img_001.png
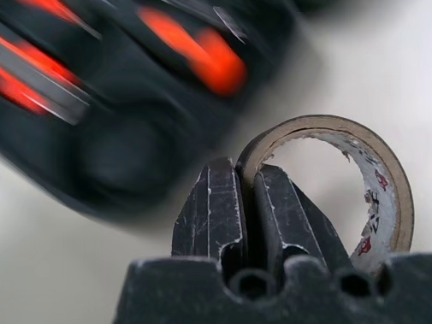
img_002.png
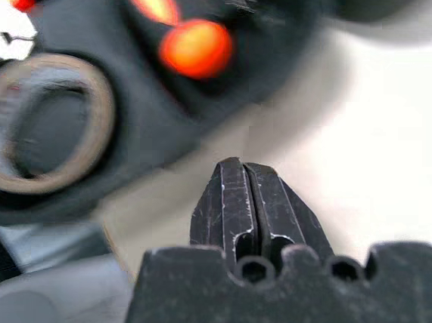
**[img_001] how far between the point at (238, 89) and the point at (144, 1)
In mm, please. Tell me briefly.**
Somewhere around 79 mm.

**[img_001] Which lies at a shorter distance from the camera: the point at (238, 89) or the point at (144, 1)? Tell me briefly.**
The point at (238, 89), it seems.

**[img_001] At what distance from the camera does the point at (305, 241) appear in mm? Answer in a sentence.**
It's about 64 mm away.

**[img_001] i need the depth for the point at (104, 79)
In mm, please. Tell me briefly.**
Estimated at 165 mm.

